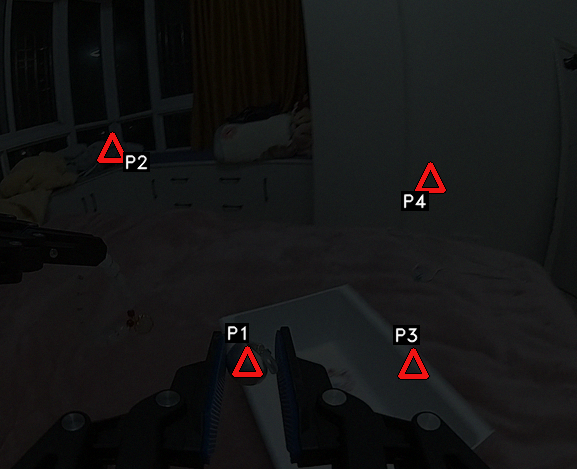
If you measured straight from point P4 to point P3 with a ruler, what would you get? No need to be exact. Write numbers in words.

One hundred twelve centimetres.

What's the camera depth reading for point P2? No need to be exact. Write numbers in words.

One hundred ninety centimetres.

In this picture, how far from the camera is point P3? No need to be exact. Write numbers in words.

Twenty-nine centimetres.

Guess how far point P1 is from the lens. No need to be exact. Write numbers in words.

Eleven centimetres.

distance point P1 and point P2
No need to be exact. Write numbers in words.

Two hundred twenty-seven centimetres.

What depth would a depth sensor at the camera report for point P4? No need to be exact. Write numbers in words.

One hundred twenty-three centimetres.

